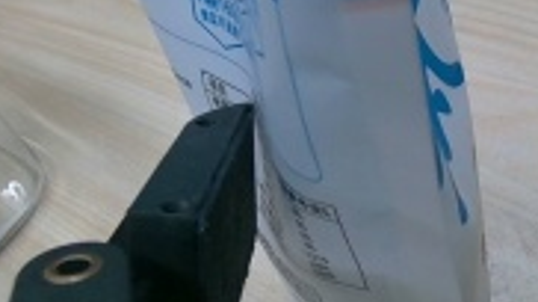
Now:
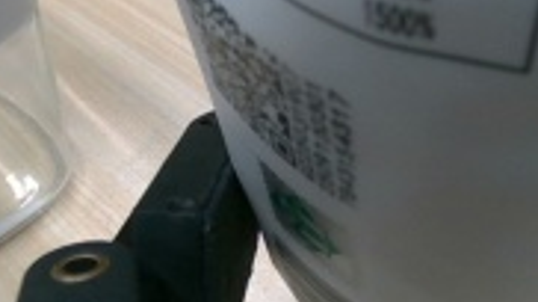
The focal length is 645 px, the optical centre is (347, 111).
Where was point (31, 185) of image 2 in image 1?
[18, 196]
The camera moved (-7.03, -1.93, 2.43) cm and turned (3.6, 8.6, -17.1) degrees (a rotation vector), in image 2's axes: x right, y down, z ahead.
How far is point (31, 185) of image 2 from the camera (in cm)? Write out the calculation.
Match in image 1: (18, 196)
Lens distortion: small
With the camera's turn undone = (18, 196) rotated by (-3.6, -8.6, 17.1) degrees = (-135, 121)
Disparity in x = -135 - 31 = -166 px
Pixels from centre = -135 - 347 = -482 px
Depth = (focal length · move right - pixels from centre · move ahead) / disparity = (645 · (-7.03) - (-482) · 2.43) / (-166) = (-4534.35 - (-1171.26)) / (-166) = -3363.09 / (-166) = 20.3 cm
